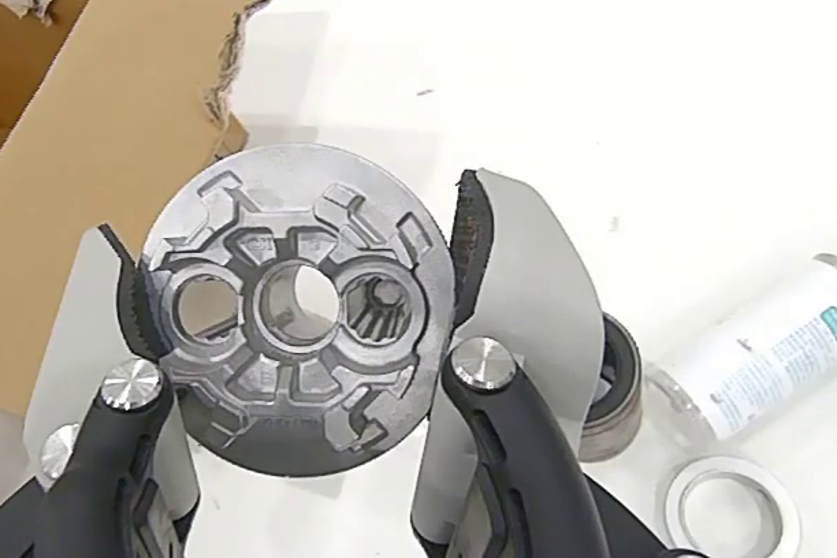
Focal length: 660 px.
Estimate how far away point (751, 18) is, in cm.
38.0
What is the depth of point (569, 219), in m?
0.37
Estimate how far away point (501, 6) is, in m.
0.46
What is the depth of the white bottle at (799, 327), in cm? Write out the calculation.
Real size: about 4.0 cm
Opposite edges: (773, 288), (830, 373)
Apparent size = sqrt((830 - 773)^2 + (373 - 288)^2) = 102 px
Distance from the camera = focal length * real size / apparent size = 660 * 4.0 / 102 = 25.9 cm
